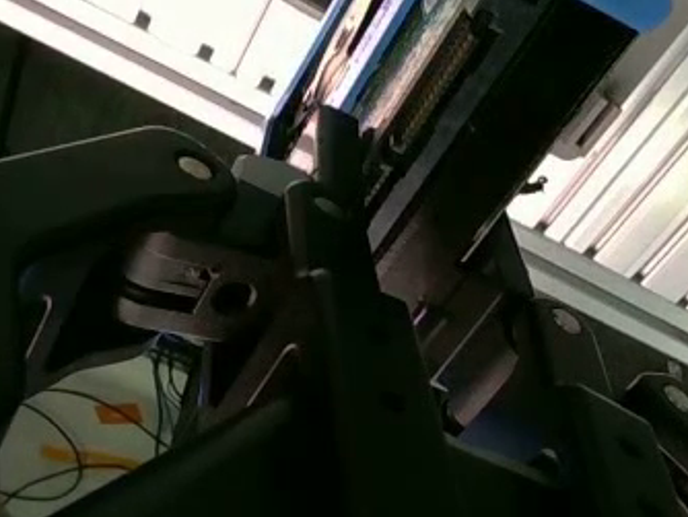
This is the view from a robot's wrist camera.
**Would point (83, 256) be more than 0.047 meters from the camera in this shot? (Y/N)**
Y.

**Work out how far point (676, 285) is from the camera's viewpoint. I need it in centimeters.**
55.1 centimeters.

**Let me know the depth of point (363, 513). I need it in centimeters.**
7.1 centimeters.

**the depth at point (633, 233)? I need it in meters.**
0.531 meters.

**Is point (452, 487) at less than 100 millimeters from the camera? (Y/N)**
Y.

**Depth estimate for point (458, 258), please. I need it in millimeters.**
139 millimeters.

